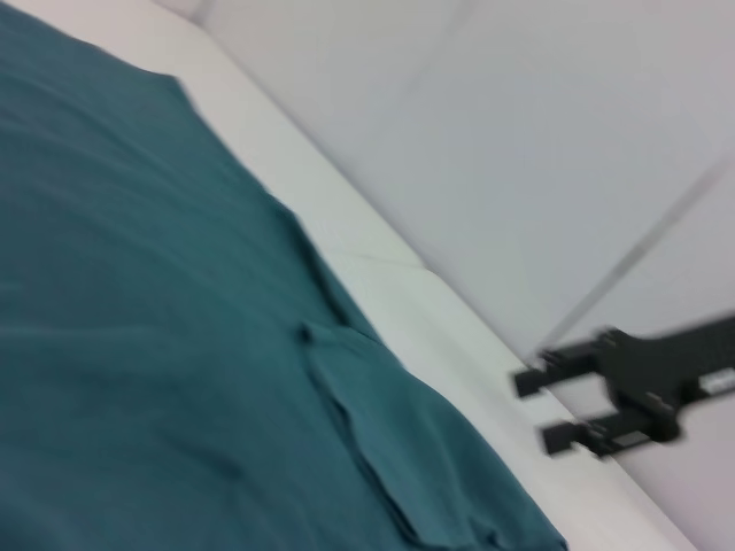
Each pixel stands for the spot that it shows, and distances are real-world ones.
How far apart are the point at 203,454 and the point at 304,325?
0.661ft

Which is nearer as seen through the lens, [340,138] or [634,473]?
[634,473]

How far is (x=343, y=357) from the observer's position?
547 millimetres

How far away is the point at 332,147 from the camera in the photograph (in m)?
1.05

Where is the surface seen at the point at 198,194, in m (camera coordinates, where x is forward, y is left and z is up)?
(0.611, 0.141, 0.075)

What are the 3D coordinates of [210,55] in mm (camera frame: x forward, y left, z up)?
(1061, 224, 339)

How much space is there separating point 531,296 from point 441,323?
16.4 centimetres

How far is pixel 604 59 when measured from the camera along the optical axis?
84.9 centimetres

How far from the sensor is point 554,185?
877mm

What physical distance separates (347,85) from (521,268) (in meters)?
0.38

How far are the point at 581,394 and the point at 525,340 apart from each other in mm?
93

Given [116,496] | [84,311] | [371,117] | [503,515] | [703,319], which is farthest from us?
[371,117]

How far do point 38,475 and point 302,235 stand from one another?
16.78 inches

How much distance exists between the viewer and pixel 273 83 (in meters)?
1.11

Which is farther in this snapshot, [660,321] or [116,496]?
[660,321]

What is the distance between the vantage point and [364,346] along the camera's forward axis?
586 millimetres

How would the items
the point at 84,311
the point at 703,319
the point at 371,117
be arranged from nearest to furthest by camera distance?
1. the point at 84,311
2. the point at 703,319
3. the point at 371,117

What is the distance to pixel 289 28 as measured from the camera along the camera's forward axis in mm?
1089

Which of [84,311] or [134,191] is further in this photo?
[134,191]

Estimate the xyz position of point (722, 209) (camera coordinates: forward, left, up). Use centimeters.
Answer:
(77.8, -40.0, 7.8)

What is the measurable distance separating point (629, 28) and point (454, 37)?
226mm

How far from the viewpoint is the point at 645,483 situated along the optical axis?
2.684 ft

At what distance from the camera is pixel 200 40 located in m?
1.09
